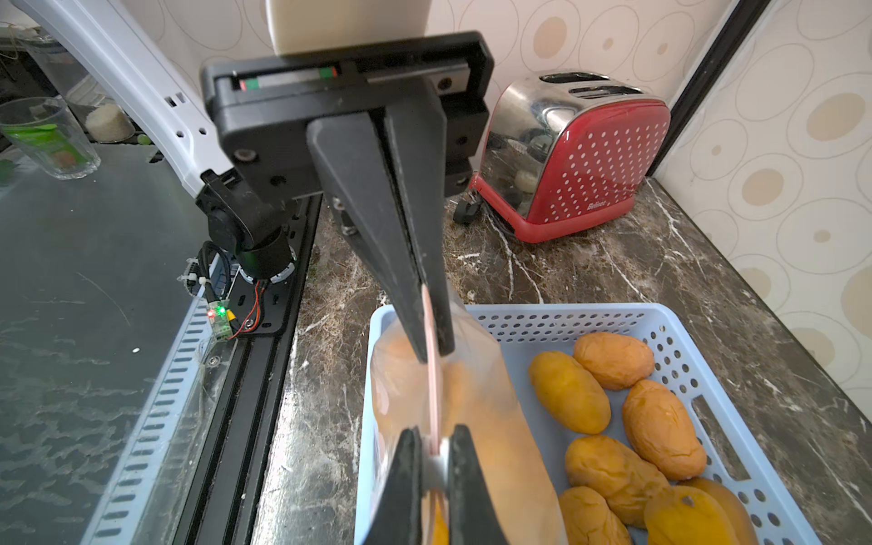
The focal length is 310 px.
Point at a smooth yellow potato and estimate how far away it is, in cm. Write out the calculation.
Location: (570, 394)
Endpoints: (548, 411), (591, 374)
Size in pixels = √((591 - 548)² + (411 - 374)²) = 57 px
Physical size ≈ 5.6 cm
Distance from the camera = focal length × physical size / size in pixels = 310 × 5.6 / 57 = 30.5 cm
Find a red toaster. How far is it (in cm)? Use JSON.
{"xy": [577, 133], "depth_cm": 38.6}
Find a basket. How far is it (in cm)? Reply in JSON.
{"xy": [531, 330], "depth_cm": 35.9}
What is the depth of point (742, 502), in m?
0.27
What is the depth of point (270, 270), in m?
0.39
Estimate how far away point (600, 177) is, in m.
0.46
